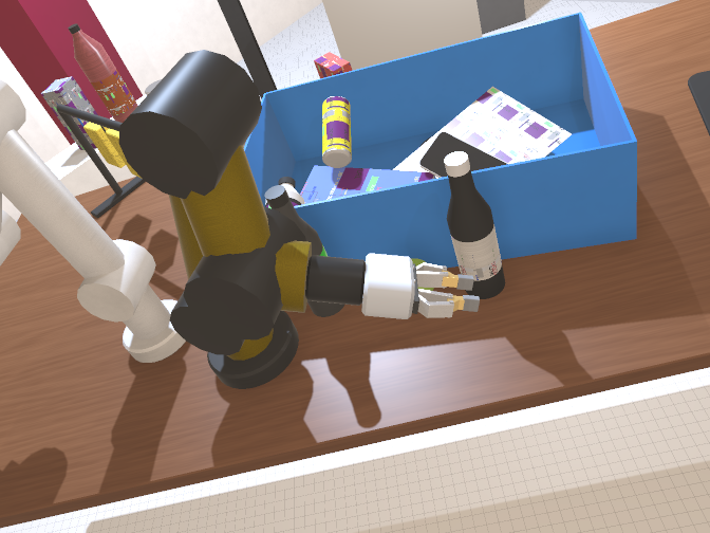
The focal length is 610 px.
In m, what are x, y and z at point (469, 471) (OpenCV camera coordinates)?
(0.297, 0.531, 1.600)

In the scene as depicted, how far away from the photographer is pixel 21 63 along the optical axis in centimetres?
208.6

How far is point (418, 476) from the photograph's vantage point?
1630 millimetres

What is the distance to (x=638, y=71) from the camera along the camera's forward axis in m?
1.19

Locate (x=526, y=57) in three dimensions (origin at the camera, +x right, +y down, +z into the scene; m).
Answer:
(0.313, -0.381, 1.126)

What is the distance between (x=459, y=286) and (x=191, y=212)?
0.32m

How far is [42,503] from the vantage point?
2.860 ft

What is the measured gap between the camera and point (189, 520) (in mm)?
1737

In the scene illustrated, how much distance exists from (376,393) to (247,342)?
0.20 metres

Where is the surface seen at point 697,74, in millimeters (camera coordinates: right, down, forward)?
(612, -342, 1110)

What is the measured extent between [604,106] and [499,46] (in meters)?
0.26

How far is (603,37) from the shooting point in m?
1.31

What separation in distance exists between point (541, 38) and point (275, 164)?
21.32 inches

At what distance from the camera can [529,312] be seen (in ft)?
2.81

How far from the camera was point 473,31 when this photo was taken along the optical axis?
221.7 cm

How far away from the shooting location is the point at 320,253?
0.90 m

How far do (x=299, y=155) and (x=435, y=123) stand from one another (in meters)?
0.30

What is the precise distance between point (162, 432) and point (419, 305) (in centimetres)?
46.7
